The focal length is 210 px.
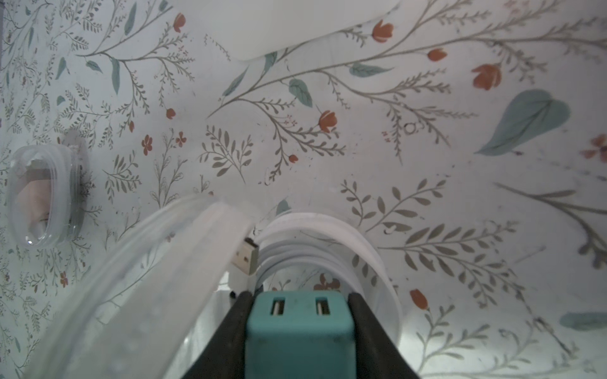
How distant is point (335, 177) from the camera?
0.13 meters

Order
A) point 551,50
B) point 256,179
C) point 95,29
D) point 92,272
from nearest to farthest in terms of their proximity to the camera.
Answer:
point 551,50
point 256,179
point 92,272
point 95,29

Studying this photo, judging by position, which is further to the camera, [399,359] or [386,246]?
[386,246]

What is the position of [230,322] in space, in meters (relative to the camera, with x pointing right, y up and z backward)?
(-0.025, -0.046, -0.076)

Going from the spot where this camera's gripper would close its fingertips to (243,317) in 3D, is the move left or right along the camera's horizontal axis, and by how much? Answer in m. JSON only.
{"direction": "left", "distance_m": 0.022}

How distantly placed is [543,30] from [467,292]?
0.375 ft

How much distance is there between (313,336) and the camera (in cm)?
7.0

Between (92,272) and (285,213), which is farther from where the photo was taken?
(92,272)

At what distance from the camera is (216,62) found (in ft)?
0.55

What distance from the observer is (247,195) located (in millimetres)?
153

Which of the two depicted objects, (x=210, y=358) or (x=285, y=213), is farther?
(x=285, y=213)

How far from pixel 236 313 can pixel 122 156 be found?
22.1cm

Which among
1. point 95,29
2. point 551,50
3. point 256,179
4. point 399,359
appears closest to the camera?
point 399,359

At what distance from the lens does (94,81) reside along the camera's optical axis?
0.24 m

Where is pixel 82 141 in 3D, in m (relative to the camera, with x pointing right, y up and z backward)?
(-0.257, 0.048, -0.249)

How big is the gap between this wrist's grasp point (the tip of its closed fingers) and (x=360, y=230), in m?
0.05

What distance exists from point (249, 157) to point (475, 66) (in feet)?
0.45

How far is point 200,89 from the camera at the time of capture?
17.4 cm

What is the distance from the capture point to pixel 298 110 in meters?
0.14

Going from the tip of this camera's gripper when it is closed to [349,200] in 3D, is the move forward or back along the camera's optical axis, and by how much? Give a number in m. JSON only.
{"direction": "forward", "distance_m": 0.029}

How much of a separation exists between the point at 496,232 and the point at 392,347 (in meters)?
0.07

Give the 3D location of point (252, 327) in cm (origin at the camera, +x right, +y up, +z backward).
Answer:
(-1.6, -4.5, -7.2)

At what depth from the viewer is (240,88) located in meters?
0.16

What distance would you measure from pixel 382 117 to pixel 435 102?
1.00 inches

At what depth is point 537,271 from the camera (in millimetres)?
91

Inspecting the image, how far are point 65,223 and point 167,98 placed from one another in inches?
7.08

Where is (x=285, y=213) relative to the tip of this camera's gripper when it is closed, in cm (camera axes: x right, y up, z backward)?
(-1.0, 3.4, -4.5)
